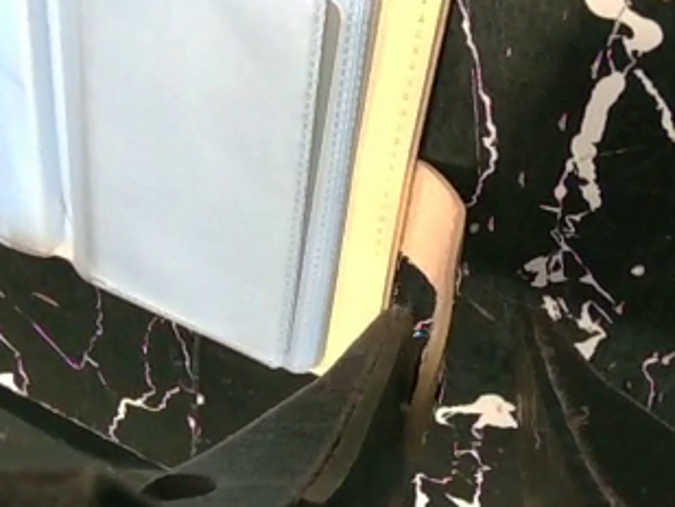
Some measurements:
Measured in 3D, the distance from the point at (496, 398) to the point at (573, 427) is 3.7 inches.
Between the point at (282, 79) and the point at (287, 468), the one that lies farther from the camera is the point at (282, 79).
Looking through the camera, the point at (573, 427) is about 3.5 inches away.
